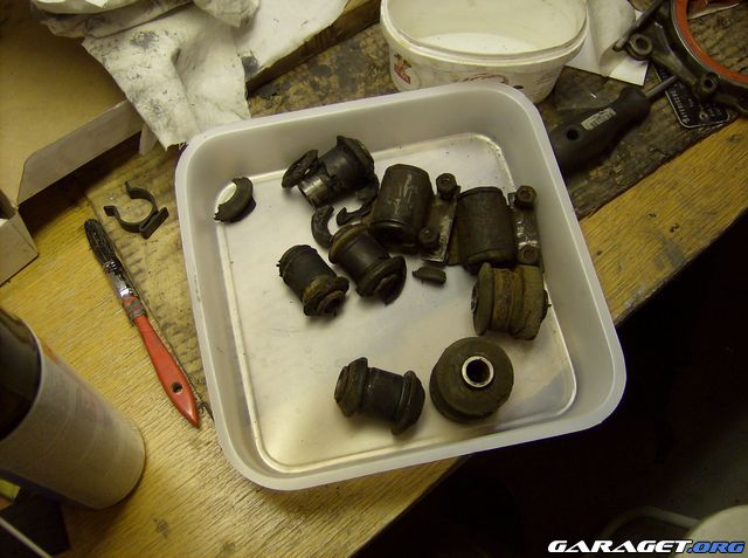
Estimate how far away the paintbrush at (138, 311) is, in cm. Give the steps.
Edges: (85, 220), (198, 426)
Actual span parallel to the image plane ~ 17.9 cm
Apparent span = sqrt((198 - 85)**2 + (426 - 220)**2) = 235 px
Focal length ~ 780 px
Distance from the camera = focal length * actual span / apparent span = 780 * 17.9 / 235 = 59.4 cm
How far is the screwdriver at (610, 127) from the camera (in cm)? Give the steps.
Edges: (550, 143), (677, 79)
Actual span parallel to the image plane ~ 11.9 cm
Apparent span = sqrt((677 - 550)**2 + (143 - 79)**2) = 142 px
Distance from the camera = focal length * actual span / apparent span = 780 * 11.9 / 142 = 65.4 cm
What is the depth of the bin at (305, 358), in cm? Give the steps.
Edges: (194, 324), (586, 243)
Actual span parallel to the image plane ~ 30.3 cm
Apparent span = sqrt((586 - 194)**2 + (324 - 243)**2) = 400 px
Distance from the camera = focal length * actual span / apparent span = 780 * 30.3 / 400 = 59.1 cm
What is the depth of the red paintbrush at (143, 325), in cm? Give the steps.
Edges: (85, 221), (199, 426)
Actual span parallel to the image plane ~ 17.9 cm
Apparent span = sqrt((199 - 85)**2 + (426 - 221)**2) = 235 px
Distance from the camera = focal length * actual span / apparent span = 780 * 17.9 / 235 = 59.4 cm
